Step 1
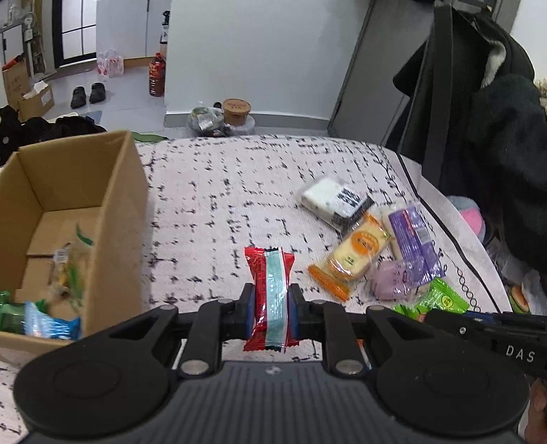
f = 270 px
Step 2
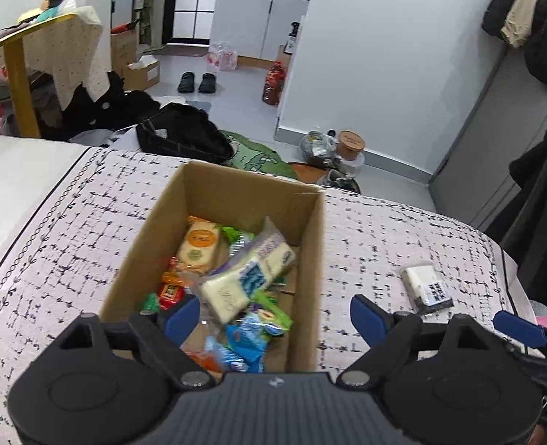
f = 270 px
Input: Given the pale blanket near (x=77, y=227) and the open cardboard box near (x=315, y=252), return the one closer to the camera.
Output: When the pale blanket near (x=77, y=227) and the open cardboard box near (x=315, y=252) are compared by distance to the camera, the closer is the open cardboard box.
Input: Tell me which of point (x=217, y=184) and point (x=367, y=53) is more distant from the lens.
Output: As for point (x=217, y=184) and point (x=367, y=53), the farther away is point (x=367, y=53).
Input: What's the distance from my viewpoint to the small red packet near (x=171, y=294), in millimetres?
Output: The small red packet near (x=171, y=294) lies at roughly 252 millimetres from the camera.
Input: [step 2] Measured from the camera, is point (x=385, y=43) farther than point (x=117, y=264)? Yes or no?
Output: yes
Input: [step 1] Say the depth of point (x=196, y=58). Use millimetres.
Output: The estimated depth of point (x=196, y=58) from the camera is 1020 millimetres.
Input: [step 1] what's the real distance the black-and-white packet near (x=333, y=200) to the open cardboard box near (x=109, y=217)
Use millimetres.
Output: The segment joining the black-and-white packet near (x=333, y=200) and the open cardboard box near (x=109, y=217) has a length of 221 millimetres.
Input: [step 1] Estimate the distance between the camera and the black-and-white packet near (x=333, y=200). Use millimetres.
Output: By my estimate, the black-and-white packet near (x=333, y=200) is 284 millimetres from the camera.
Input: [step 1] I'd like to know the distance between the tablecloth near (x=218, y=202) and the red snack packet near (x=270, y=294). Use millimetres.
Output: As the crow flies, the tablecloth near (x=218, y=202) to the red snack packet near (x=270, y=294) is 189 millimetres.
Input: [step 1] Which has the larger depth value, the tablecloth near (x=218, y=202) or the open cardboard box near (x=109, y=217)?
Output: Of the tablecloth near (x=218, y=202) and the open cardboard box near (x=109, y=217), the camera is farther from the tablecloth.
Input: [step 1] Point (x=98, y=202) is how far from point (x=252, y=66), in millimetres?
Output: The distance of point (x=252, y=66) from point (x=98, y=202) is about 1130 millimetres.
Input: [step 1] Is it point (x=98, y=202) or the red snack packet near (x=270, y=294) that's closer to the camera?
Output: When point (x=98, y=202) and the red snack packet near (x=270, y=294) are compared by distance to the camera, the closer is the red snack packet near (x=270, y=294).
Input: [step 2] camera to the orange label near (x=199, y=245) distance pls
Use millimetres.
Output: Looking through the camera, the orange label near (x=199, y=245) is about 281 millimetres away.
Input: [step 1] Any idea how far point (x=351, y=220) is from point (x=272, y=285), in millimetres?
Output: The real-world distance between point (x=351, y=220) and point (x=272, y=285) is approximately 166 millimetres.
